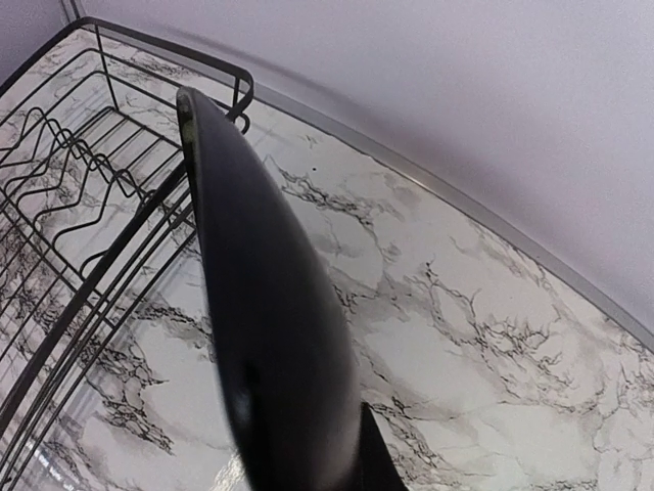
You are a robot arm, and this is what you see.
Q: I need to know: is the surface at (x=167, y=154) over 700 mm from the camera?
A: No.
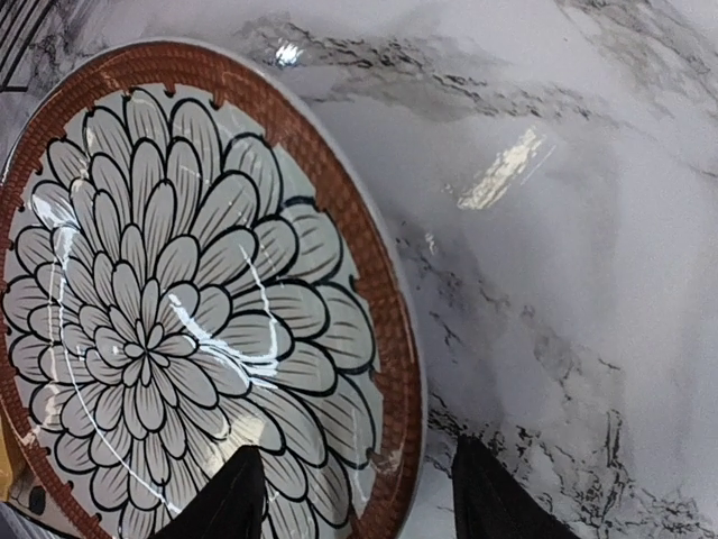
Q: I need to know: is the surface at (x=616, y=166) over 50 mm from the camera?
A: Yes.
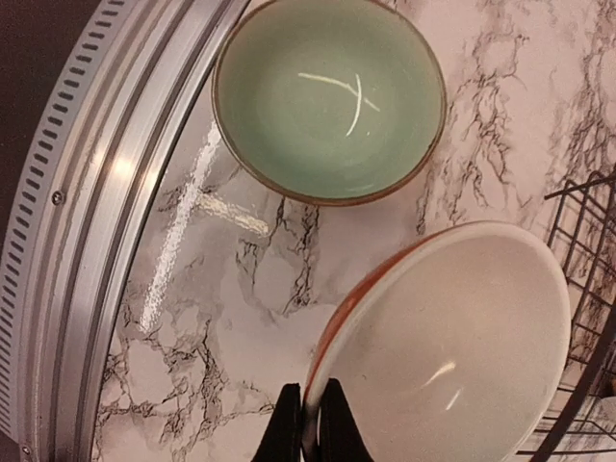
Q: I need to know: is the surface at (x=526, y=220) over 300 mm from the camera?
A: No.
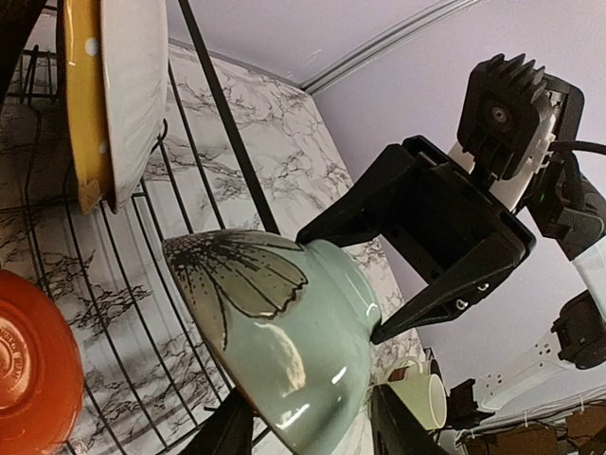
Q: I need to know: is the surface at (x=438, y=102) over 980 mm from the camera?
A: No.
